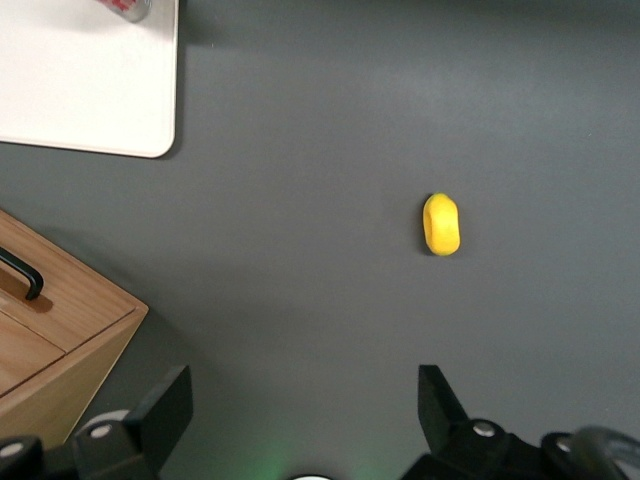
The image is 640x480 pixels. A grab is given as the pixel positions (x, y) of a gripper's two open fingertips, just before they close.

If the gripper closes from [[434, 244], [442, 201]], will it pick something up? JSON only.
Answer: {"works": false, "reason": "too_narrow"}

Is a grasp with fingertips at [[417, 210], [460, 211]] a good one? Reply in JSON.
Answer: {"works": true}

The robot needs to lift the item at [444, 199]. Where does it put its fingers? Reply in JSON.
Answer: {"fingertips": [[416, 226], [460, 220]]}

